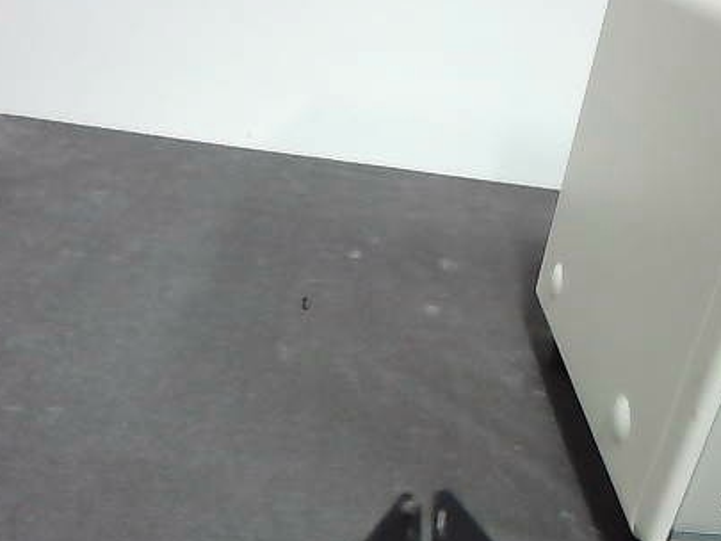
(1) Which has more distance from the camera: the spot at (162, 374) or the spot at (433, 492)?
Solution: spot at (162, 374)
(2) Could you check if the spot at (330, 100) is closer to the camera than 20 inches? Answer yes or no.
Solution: No
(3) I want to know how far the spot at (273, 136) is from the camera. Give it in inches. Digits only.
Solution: 27.0
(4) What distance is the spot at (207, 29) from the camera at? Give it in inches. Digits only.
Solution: 25.7
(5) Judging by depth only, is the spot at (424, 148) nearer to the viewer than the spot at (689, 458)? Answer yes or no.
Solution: No
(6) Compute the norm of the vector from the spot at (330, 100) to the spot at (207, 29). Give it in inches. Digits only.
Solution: 4.2
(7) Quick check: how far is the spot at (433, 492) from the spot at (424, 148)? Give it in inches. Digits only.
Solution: 16.1
